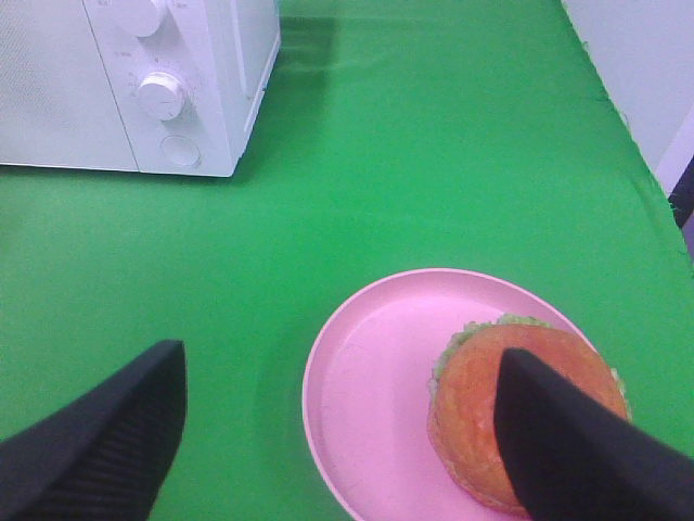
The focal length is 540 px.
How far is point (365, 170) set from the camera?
54.8 centimetres

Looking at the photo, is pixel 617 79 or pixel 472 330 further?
pixel 617 79

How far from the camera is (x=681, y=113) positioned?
1.646 feet

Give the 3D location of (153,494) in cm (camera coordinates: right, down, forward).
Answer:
(-3.6, 4.7, 10.2)

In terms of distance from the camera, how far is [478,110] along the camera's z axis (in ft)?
2.043

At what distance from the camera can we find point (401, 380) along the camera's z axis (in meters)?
0.370

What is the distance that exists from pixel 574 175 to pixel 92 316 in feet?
1.494

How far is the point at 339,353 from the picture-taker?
37.8cm

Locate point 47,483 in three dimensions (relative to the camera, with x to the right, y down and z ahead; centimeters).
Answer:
(-3.4, 2.8, 6.2)

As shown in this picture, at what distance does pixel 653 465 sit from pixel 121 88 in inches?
19.11

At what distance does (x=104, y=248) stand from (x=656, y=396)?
44.2 centimetres

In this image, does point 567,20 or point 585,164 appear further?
point 567,20

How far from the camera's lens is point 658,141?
21.35 inches

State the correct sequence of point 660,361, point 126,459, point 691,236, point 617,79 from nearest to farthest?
point 126,459 → point 660,361 → point 691,236 → point 617,79

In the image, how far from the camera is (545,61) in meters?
0.697

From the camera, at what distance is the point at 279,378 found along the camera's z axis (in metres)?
0.380

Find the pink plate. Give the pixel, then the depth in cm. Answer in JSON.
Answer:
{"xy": [369, 380], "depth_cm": 36.9}

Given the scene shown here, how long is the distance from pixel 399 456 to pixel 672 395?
0.640 feet

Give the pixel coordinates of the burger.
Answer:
(488, 407)
